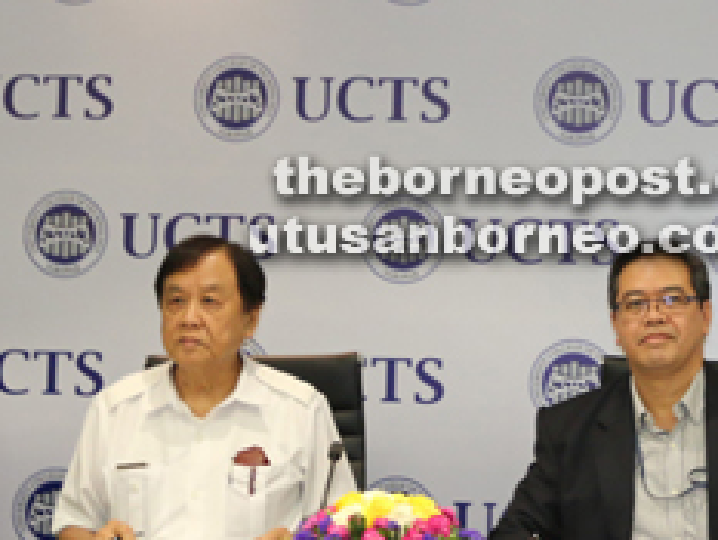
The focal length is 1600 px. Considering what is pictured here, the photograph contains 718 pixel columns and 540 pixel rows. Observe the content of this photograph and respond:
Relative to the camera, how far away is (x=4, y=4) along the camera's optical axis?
459cm

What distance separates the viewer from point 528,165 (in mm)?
4252

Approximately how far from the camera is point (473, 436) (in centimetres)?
427

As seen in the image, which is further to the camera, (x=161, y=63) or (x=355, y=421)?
(x=161, y=63)

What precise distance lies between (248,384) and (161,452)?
21cm

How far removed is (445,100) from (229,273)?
133 cm

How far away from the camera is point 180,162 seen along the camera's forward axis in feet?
14.6

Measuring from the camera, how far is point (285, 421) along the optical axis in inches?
124

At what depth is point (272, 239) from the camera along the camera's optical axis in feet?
14.3

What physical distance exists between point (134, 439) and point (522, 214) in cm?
147

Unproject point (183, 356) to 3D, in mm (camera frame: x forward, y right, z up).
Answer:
(3120, -330, -163)

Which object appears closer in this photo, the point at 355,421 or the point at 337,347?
the point at 355,421

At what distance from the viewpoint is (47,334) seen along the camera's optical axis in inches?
177

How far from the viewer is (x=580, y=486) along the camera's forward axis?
2.92 m

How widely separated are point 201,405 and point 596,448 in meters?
0.79

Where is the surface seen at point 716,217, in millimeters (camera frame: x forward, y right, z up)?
(4142, 939, 137)

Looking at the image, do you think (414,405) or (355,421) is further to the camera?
(414,405)

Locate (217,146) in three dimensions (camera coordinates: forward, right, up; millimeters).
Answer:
(4422, -380, 336)

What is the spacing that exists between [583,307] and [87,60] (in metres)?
1.53

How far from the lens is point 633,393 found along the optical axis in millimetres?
2981

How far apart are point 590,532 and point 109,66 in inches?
86.7
